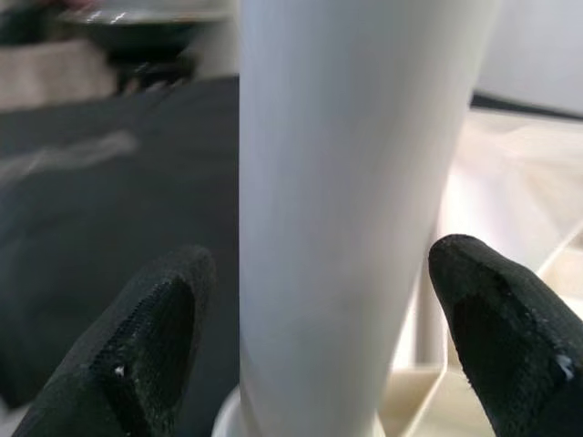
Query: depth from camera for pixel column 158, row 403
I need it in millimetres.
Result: 68
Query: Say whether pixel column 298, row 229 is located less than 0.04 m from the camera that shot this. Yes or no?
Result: No.
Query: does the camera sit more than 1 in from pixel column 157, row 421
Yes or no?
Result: Yes.
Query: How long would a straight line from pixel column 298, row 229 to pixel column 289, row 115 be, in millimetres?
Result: 23
